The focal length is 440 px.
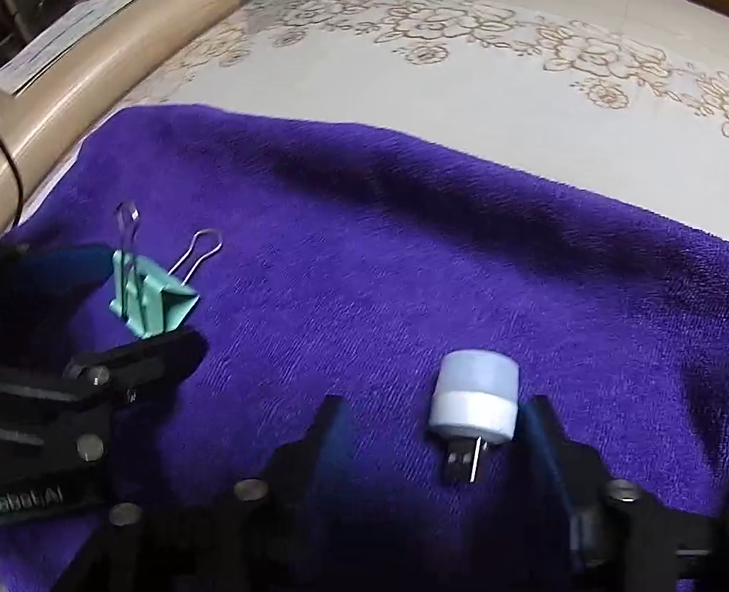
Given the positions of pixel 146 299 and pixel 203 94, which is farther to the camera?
pixel 203 94

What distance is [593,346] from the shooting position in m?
0.123

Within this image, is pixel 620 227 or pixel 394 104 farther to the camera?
pixel 394 104

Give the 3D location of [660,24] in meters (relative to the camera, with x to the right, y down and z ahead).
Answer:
(0.899, -0.887, 0.952)

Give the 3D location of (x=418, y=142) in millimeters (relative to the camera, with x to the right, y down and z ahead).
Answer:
(17, -52, 140)

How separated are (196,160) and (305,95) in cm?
8.1

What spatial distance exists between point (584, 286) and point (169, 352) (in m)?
0.137

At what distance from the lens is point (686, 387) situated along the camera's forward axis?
0.353ft

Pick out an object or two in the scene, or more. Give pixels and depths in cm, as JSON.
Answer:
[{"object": "towel", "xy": [498, 252], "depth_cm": 14.1}, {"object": "binder clip", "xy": [151, 298], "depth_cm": 15.0}, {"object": "USB lamp", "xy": [475, 401], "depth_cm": 10.4}]

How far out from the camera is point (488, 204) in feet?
0.433

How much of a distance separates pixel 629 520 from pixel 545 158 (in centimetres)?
15.8

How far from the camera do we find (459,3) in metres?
0.272

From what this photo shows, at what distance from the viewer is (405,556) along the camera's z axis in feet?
0.348

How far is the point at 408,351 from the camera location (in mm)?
137

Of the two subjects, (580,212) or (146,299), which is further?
(146,299)

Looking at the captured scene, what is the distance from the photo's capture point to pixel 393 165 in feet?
0.471

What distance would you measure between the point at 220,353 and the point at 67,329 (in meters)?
0.097

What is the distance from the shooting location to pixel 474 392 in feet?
0.344
